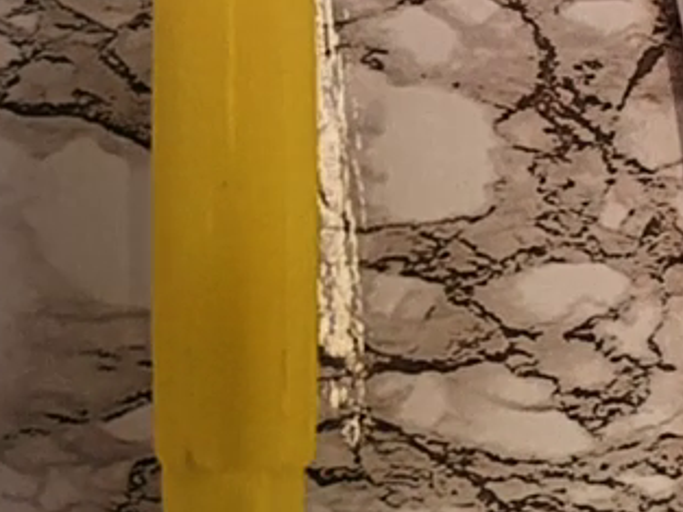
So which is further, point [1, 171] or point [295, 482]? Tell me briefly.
Farther: point [1, 171]
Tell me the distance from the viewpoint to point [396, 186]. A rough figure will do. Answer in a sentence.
I'd estimate 11 centimetres.
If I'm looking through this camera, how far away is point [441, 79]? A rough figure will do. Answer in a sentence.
The depth is 11 centimetres.
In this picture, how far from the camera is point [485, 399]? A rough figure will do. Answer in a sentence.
Its depth is about 11 centimetres.
